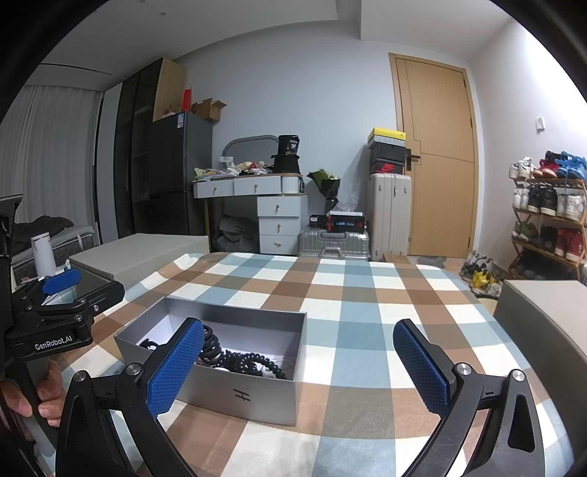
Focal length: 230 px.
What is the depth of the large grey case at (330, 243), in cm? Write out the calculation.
True size: about 46.8 cm
Edges: (297, 242), (369, 246)
Size in pixels = sqrt((369 - 297)^2 + (246 - 242)^2) = 72 px
Distance from the camera = focal length * true size / size in pixels = 230 * 46.8 / 72 = 149.5 cm
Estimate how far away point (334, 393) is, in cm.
18.8
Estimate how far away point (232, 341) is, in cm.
24.5
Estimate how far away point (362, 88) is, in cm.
168.1
